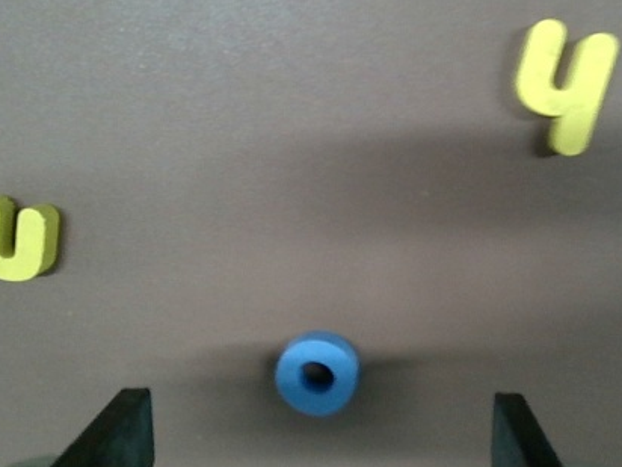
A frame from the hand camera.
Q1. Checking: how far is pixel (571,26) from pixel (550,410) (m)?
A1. Roughly 0.116m.

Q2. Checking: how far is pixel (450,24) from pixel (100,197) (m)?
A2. Roughly 0.116m.

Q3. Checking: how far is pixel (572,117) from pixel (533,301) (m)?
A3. Roughly 0.057m.

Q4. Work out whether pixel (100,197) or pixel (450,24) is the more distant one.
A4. Pixel (100,197).

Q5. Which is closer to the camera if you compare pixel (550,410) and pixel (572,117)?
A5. Pixel (572,117).

